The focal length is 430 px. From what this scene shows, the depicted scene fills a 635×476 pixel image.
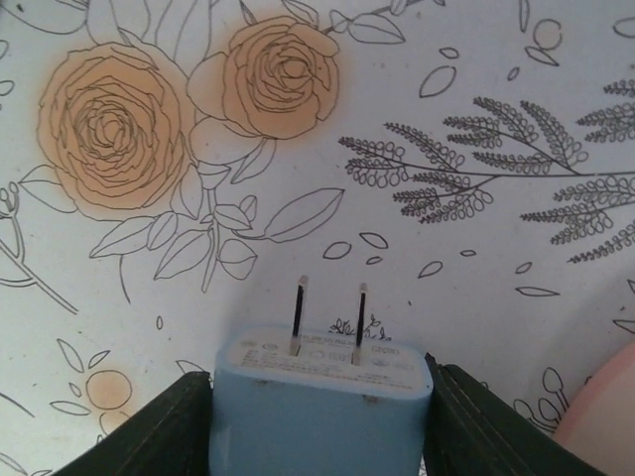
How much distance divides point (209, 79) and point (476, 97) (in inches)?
2.30

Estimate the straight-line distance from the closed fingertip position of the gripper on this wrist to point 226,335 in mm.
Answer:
27

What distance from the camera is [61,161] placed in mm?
102

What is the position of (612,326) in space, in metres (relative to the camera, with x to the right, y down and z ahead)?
(0.065, 0.020, 0.093)

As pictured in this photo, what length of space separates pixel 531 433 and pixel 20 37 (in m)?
0.132

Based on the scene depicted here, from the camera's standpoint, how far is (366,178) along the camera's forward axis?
0.311ft

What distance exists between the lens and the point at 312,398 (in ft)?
0.242

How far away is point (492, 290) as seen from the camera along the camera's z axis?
0.095m

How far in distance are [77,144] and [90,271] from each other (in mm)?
31

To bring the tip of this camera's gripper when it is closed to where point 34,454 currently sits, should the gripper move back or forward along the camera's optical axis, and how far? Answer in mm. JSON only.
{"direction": "forward", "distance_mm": 19}

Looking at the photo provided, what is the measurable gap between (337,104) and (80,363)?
0.091m

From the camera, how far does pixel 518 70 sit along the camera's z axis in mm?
88

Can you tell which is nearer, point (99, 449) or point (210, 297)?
point (99, 449)

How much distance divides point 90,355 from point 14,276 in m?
0.028

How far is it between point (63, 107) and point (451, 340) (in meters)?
0.106

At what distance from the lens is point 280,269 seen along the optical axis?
10.0 centimetres

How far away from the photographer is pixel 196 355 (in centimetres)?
10.5

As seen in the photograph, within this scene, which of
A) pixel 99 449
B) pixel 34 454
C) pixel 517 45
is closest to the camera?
pixel 99 449

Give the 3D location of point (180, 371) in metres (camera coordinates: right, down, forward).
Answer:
(-0.034, 0.033, 0.106)

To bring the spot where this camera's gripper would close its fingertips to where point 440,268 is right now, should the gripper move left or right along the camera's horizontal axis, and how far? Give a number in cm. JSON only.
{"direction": "right", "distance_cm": 2.6}

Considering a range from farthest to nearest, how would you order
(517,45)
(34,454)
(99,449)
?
(34,454) > (517,45) > (99,449)

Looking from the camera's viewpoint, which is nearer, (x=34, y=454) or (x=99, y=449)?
(x=99, y=449)

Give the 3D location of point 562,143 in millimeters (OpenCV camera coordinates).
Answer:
(52, -20, 89)

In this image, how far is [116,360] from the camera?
0.107m

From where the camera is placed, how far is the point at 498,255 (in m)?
0.094

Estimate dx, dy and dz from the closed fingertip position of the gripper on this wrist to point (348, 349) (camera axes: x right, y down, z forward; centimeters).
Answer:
(0.5, -1.0, -0.2)
